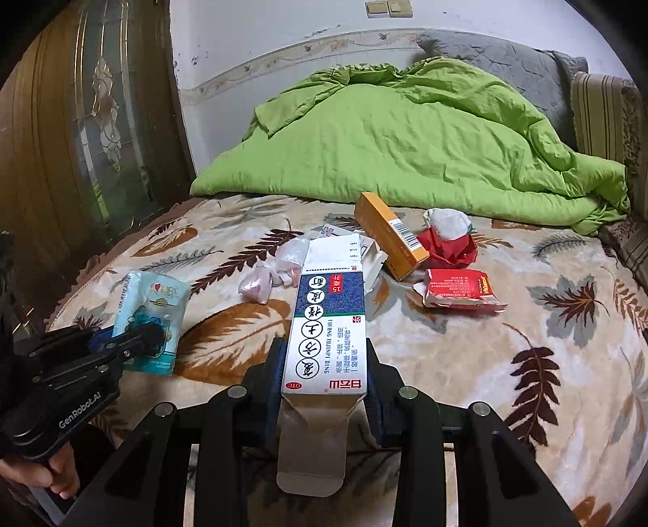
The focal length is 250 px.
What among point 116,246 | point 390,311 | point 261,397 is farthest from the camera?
point 116,246

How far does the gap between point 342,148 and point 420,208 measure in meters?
0.231

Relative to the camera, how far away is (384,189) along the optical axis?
47.3cm

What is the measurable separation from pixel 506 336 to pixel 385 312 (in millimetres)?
126

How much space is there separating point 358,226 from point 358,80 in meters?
0.569

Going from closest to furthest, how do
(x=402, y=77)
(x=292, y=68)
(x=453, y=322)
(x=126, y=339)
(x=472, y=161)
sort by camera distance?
1. (x=126, y=339)
2. (x=453, y=322)
3. (x=472, y=161)
4. (x=402, y=77)
5. (x=292, y=68)

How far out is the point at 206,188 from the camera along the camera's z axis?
2.229 ft

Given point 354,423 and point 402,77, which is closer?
point 354,423

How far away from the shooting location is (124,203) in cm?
77.3

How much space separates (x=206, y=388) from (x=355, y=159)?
0.525 m

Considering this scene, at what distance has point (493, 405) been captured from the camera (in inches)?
5.11

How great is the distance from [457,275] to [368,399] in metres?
0.216

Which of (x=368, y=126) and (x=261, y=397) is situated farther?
(x=368, y=126)

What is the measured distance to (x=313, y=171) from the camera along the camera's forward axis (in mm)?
542

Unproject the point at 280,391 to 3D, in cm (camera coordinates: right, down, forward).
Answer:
(-1.5, 4.3, 8.9)

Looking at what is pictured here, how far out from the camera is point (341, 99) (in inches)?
22.13

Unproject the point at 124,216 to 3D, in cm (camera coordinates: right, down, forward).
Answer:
(-82.3, -27.0, 78.8)

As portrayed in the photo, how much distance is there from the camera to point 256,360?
20.3 centimetres

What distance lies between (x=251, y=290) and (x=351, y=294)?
0.165m

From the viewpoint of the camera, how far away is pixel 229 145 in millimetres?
1028

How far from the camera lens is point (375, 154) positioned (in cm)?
51.9

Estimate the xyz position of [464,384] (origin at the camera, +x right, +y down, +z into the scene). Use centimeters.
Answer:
(11.0, 7.9, 15.3)
